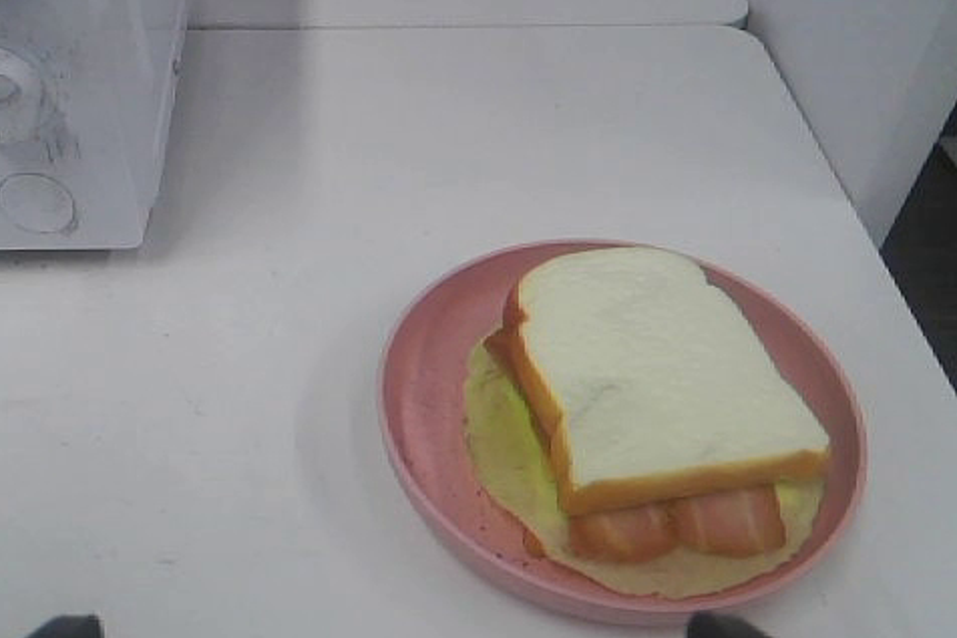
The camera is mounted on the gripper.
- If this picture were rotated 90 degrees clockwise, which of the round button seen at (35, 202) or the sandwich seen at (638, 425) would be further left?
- the sandwich
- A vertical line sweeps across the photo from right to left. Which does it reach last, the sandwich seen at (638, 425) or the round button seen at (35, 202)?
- the round button
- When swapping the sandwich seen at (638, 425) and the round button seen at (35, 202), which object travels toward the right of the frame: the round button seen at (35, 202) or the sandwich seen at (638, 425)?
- the round button
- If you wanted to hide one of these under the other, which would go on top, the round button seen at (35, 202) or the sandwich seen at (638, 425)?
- the sandwich
